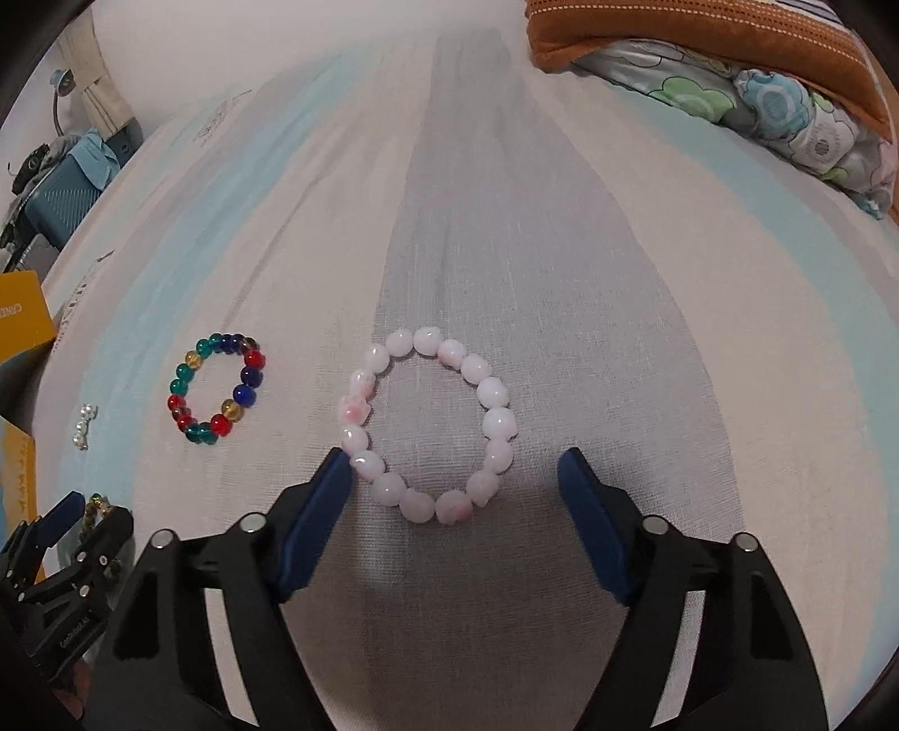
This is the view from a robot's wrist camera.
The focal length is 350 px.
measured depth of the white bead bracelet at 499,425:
0.119 meters
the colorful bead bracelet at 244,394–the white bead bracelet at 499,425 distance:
0.114 meters
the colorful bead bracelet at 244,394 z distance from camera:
0.137 meters
